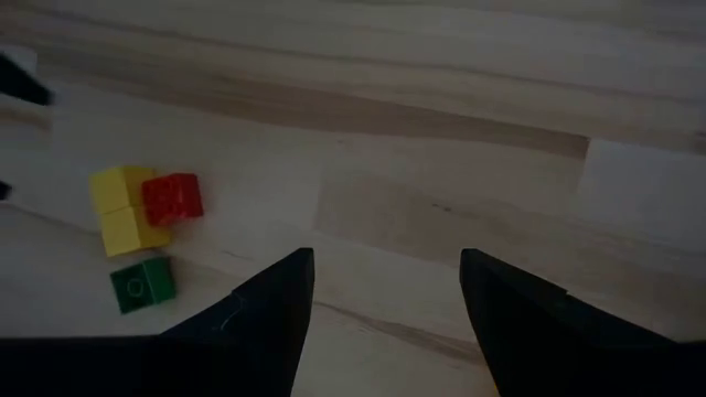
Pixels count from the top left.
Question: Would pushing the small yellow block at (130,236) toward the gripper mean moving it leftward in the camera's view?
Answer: no

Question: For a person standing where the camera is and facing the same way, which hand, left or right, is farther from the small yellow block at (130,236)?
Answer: right

